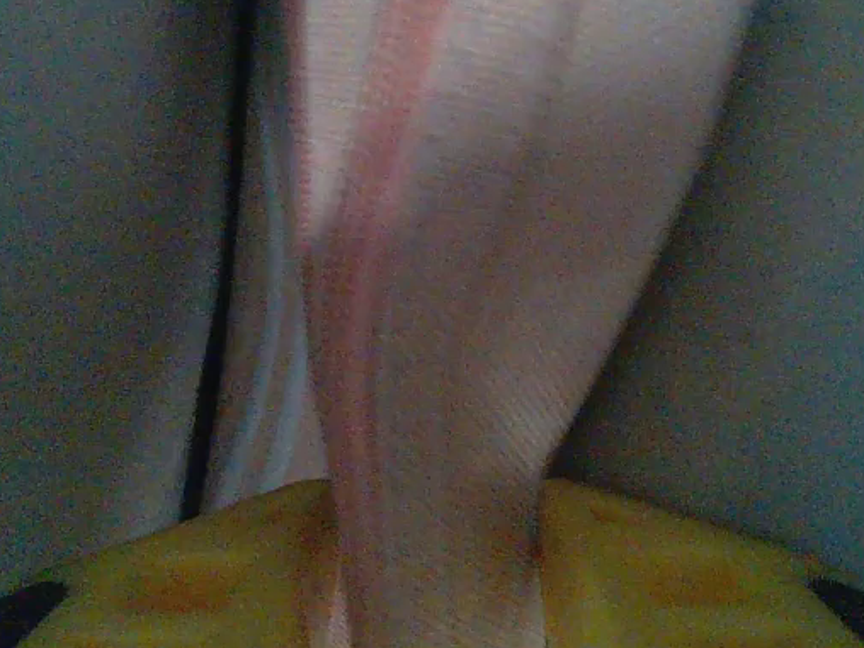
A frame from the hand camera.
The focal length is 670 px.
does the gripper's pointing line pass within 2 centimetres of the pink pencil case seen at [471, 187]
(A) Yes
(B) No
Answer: B
